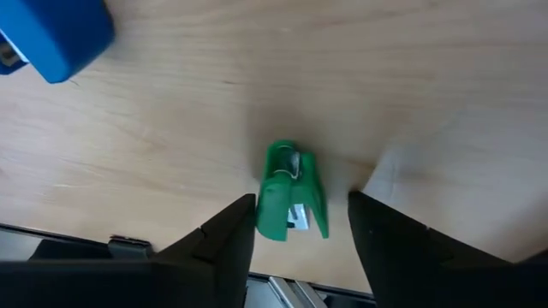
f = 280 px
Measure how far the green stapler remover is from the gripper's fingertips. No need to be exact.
2 centimeters.

